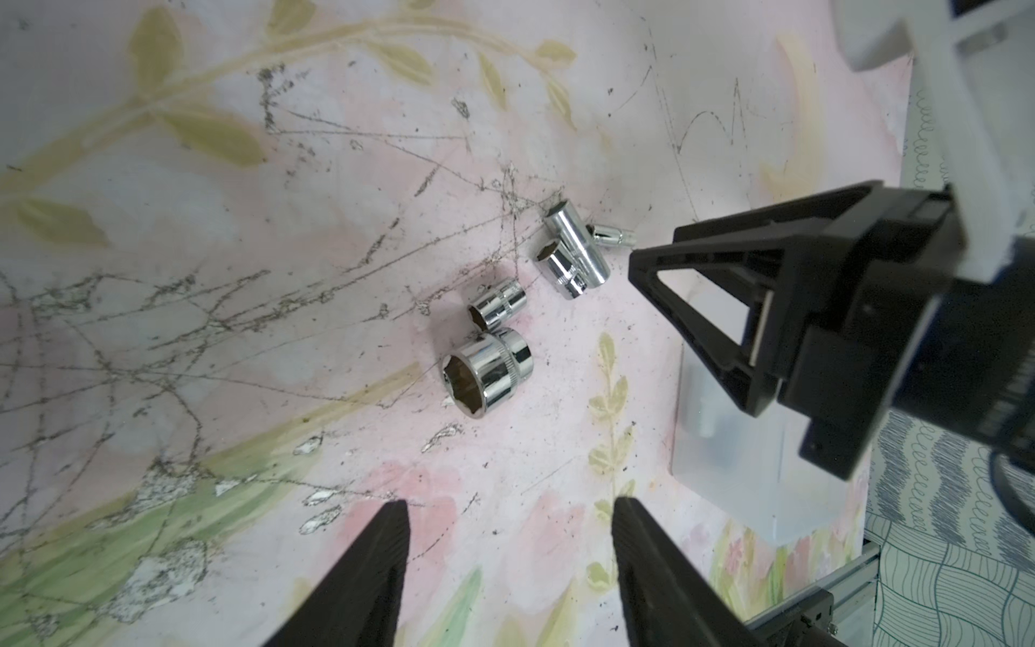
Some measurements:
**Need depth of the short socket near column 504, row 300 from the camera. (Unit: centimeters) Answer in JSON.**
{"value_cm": 17.2}

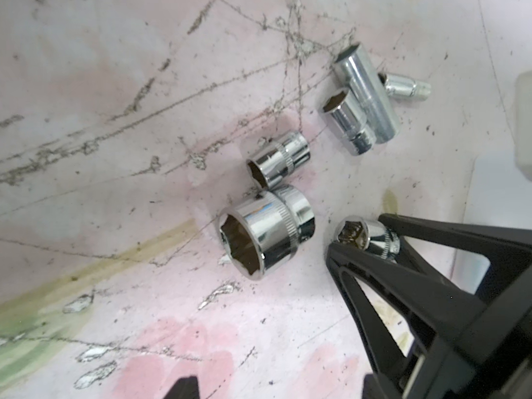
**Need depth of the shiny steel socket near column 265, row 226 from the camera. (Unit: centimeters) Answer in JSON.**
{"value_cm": 12.7}

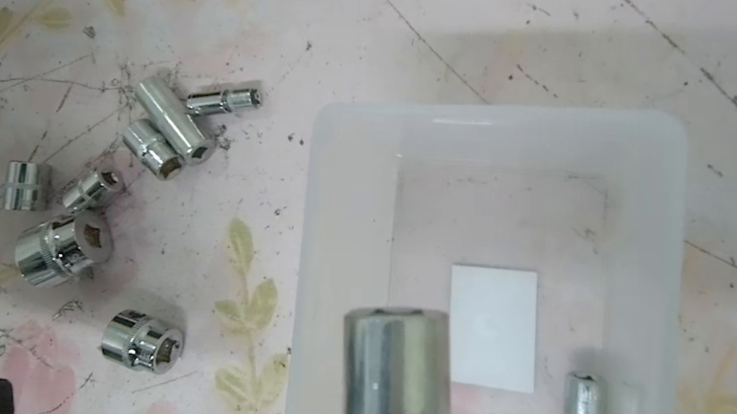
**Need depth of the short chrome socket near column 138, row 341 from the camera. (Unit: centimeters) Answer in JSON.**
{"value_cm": 24.1}

